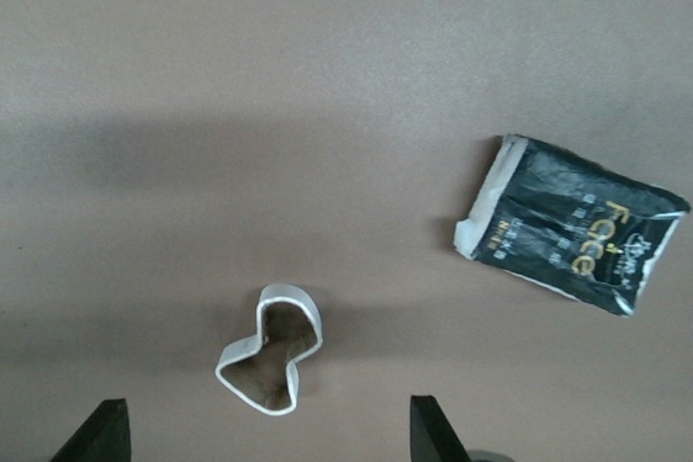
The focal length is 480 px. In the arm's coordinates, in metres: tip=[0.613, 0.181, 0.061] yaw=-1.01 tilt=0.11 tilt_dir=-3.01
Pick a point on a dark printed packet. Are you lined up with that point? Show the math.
Dark printed packet: pixel (575, 240)
Spot straight below the gripper: (282, 331)
Error right in the image ≈ 0.115 m
Error up in the image ≈ 0.051 m
Image right, in the arm's axes = (cos(yaw), sin(yaw)) = (cos(-1.01), sin(-1.01)) = (0.532, -0.847)
Image up, in the arm's axes = (-sin(yaw), cos(yaw)) = (0.847, 0.532)
Move = error right × image right + error up × image up = 0.115 × (0.532, -0.847) + 0.051 × (0.847, 0.532) = (0.104, -0.070) m
Goal = tip + move = (0.613, 0.181) + (0.104, -0.070) = (0.717, 0.111) m
Length of the move = √(0.104² + (-0.070)²) = 0.125 m
Lined up (within 0.02 m)? 0.125 ≥ 0.02, so no
